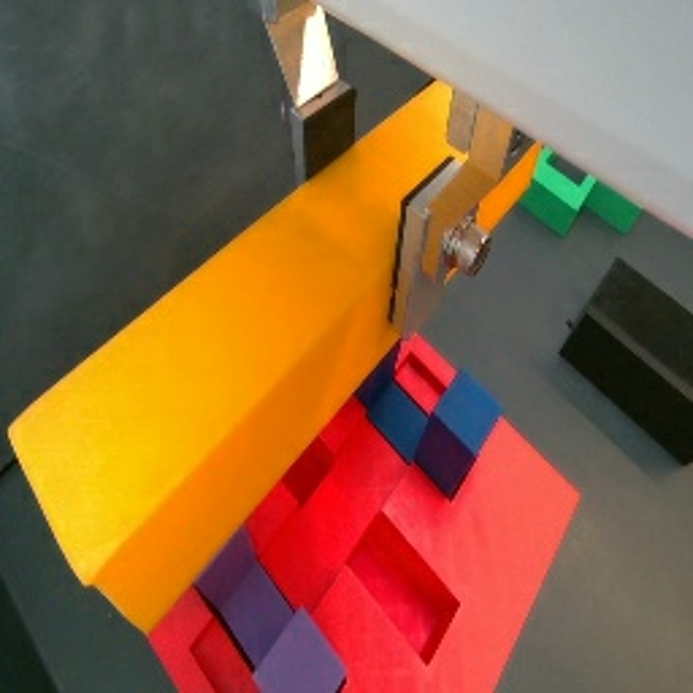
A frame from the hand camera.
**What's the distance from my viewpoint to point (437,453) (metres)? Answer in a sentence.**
The range from the camera to point (437,453) is 0.257m.

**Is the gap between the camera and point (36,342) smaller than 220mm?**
no

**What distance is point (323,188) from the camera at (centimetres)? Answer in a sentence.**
The camera sees point (323,188) at a depth of 15.6cm.

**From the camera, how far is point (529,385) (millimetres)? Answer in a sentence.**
Looking through the camera, point (529,385) is about 376mm away.

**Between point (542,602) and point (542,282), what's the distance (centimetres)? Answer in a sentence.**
The 3D distance between point (542,602) and point (542,282) comes to 23.1cm.

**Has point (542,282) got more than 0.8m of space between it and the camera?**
no

